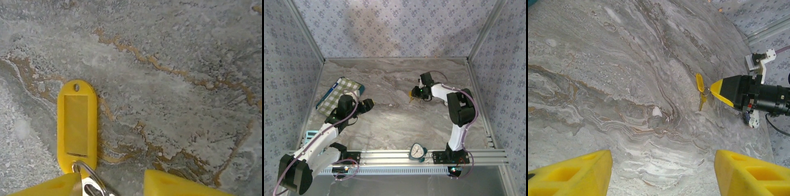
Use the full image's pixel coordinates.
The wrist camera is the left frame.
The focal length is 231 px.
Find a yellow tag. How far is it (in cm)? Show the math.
Location: (77, 129)
Edge pixels: (78, 79), (78, 159)
Apparent size = 159 - 79 = 80 px
Actual size: about 3.9 cm
Depth = focal length * actual size / apparent size = 231 * 3.9 / 80 = 11.3 cm
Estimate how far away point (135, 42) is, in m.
0.10
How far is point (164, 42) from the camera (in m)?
0.09
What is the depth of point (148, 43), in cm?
9.7
